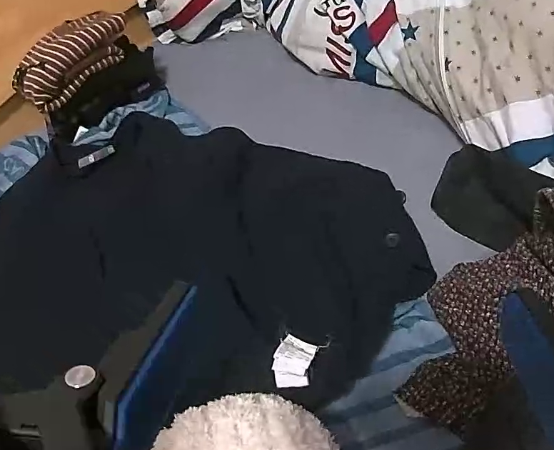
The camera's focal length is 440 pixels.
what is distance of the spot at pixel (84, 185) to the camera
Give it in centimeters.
Seen from the camera, the spot at pixel (84, 185) lies at a depth of 69.8 cm.

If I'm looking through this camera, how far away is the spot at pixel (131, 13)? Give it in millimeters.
The spot at pixel (131, 13) lies at roughly 913 mm from the camera.

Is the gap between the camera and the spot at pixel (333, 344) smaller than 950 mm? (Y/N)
Y.

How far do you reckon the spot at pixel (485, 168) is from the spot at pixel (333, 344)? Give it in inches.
The actual distance between the spot at pixel (485, 168) and the spot at pixel (333, 344) is close to 10.6 in.

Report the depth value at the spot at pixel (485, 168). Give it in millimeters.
From the lens, the spot at pixel (485, 168) is about 475 mm away.

